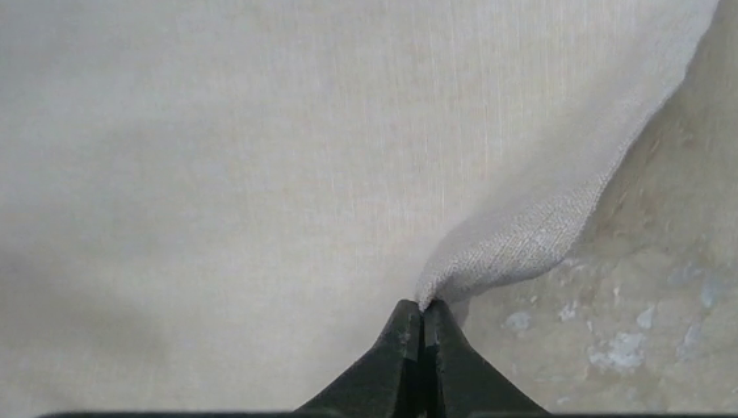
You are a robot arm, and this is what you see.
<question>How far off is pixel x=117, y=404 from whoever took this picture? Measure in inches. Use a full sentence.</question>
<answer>Measured from the camera, pixel x=117, y=404 is 13.2 in away.</answer>
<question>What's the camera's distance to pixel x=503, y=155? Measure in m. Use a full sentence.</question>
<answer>The camera is separated from pixel x=503, y=155 by 0.234 m.</answer>
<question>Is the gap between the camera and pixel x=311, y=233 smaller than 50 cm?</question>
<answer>Yes.</answer>
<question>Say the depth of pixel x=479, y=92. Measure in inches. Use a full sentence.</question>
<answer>Looking through the camera, pixel x=479, y=92 is about 9.1 in away.</answer>
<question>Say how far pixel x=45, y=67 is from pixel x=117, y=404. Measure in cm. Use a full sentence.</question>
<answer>Measured in 3D, the distance from pixel x=45, y=67 to pixel x=117, y=404 is 18.5 cm.</answer>
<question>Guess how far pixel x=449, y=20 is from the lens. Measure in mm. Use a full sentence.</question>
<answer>From the lens, pixel x=449, y=20 is about 231 mm away.</answer>
